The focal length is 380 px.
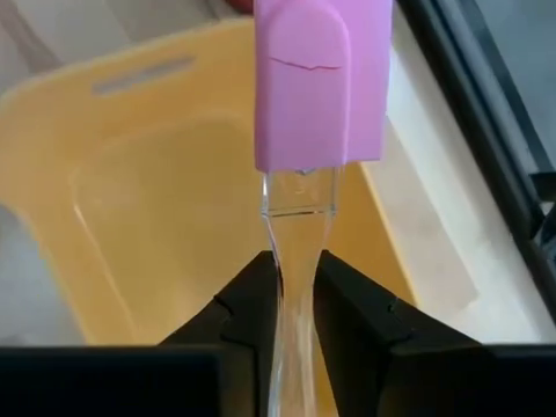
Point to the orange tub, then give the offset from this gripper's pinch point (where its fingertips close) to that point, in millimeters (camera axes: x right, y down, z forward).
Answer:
(165, 220), offset (-73, -11, 106)

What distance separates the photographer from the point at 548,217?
0.291 metres

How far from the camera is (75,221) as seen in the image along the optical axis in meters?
0.201

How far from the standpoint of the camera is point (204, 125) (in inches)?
8.85

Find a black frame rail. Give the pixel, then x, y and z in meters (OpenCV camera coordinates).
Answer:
(500,127), at (0.165, -0.060, 0.282)

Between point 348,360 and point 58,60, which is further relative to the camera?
point 58,60

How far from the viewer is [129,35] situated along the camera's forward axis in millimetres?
211

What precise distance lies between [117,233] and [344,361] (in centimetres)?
16.7

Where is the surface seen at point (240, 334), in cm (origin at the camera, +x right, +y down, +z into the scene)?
(-0.6, 2.1, 6.2)

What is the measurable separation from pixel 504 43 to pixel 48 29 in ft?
1.020

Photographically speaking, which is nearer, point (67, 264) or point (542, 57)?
point (67, 264)

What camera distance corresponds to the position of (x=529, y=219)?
0.291 m

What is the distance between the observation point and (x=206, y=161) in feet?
0.737

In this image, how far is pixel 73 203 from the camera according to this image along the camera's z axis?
0.201 m

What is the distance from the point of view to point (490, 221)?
0.959 ft

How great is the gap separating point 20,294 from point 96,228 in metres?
0.050

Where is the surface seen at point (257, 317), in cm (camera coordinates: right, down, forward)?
(-0.4, 2.0, 6.8)

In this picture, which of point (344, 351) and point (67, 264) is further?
point (67, 264)

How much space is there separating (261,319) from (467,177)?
26.6cm
